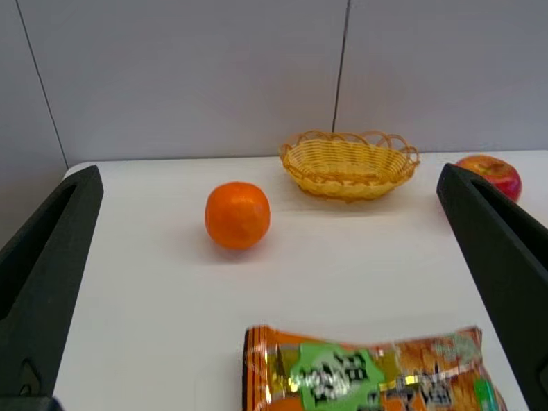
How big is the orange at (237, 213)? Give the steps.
Physical size ≈ 7.8 cm
Opposite edges: (237, 181), (237, 250)
Apparent size = 250 - 181 = 69 px
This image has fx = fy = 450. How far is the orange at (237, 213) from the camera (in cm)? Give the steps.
Distance = focal length × physical size / apparent size = 450 × 7.8 / 69 = 50.9 cm
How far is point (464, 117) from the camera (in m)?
0.659
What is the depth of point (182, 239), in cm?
54.9
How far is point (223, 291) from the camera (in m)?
0.485
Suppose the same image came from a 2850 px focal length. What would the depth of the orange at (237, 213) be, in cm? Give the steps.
Distance = focal length × physical size / apparent size = 2850 × 7.8 / 69 = 322.2 cm
